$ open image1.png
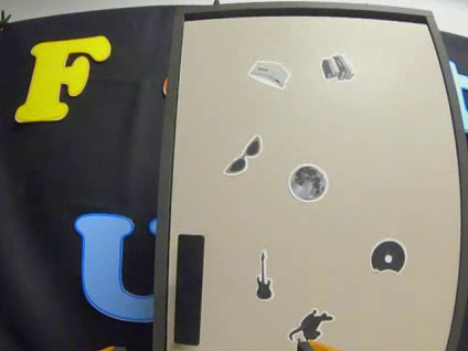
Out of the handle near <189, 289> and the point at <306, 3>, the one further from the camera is the point at <306, 3>.
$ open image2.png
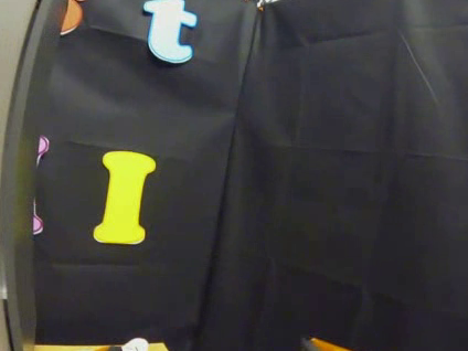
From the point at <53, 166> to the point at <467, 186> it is 94.9 cm.
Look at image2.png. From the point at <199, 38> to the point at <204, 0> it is 16.9 cm.
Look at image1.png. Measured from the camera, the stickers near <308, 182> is 39.5 cm away.
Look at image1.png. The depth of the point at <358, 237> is 37.2 cm.
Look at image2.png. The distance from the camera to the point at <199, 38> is 102.8 cm.
